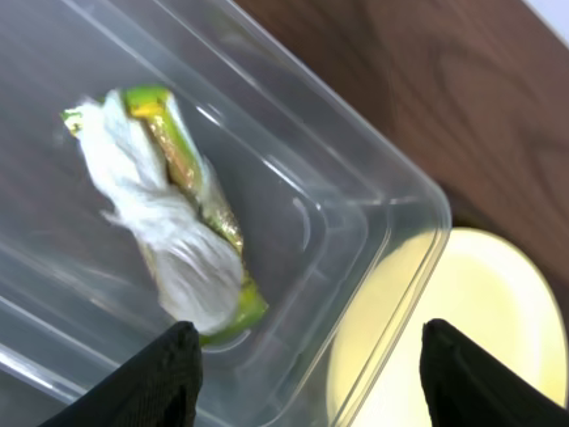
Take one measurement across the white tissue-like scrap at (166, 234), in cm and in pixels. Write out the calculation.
True span ≈ 12.3 cm
Endpoints: (77, 109), (229, 322)
Span in the image = sqrt((229 - 77)^2 + (322 - 109)^2) = 262 px
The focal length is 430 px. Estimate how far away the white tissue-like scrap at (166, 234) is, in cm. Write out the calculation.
Distance from the camera = focal length * true span / span in the image = 430 * 12.3 / 262 = 20.2 cm
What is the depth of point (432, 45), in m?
0.308
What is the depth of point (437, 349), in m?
0.084
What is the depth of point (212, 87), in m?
0.247
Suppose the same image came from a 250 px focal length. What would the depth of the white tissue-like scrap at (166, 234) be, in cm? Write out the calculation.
Distance from the camera = focal length * true span / span in the image = 250 * 12.3 / 262 = 11.7 cm
